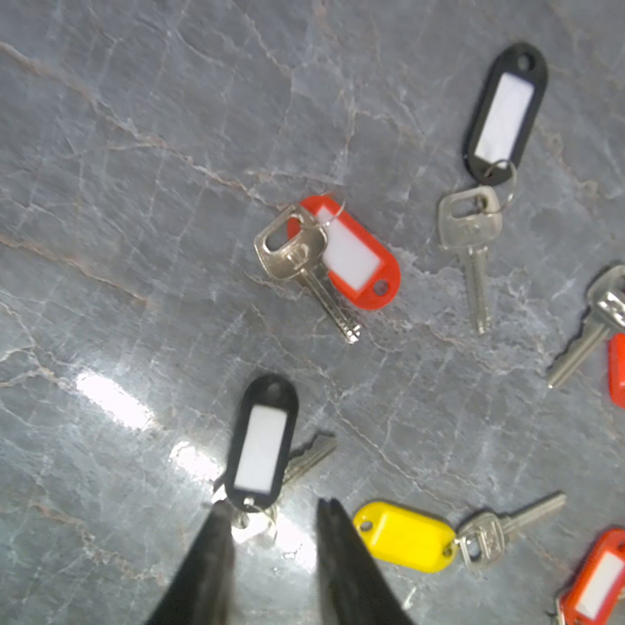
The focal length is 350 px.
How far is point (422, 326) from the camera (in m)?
0.14
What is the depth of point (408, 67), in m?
0.13
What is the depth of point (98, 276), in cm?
12.4
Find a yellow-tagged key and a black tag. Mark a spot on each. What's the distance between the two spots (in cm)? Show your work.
Yellow-tagged key: pixel (408, 539), depth ≈ 14.9 cm
Black tag: pixel (519, 61), depth ≈ 13.0 cm
Offset across the image ≈ 18.1 cm
Depth offset = 14.9 − 13.0 = 1.9 cm
Total distance = √(offset across the image² + depth offset²) = √(18.1² + 1.9²) = 18.2 cm
